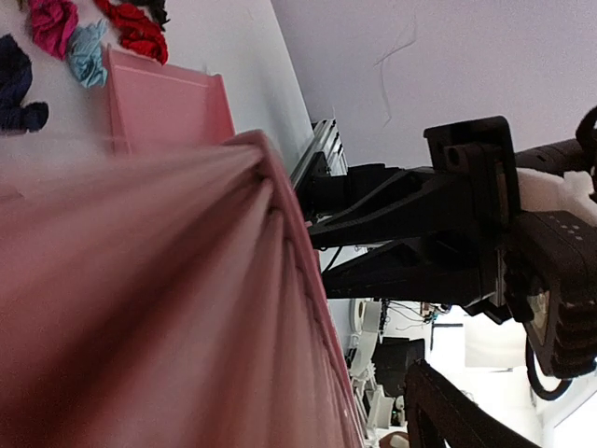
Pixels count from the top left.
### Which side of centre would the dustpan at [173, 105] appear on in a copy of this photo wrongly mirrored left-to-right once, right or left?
right

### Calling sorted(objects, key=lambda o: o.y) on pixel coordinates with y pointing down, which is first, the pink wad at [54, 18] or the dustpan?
the pink wad

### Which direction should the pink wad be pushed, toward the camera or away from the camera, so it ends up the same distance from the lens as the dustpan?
away from the camera

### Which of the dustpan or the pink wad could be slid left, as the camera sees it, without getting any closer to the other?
the pink wad

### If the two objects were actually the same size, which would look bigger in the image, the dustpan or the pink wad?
the pink wad

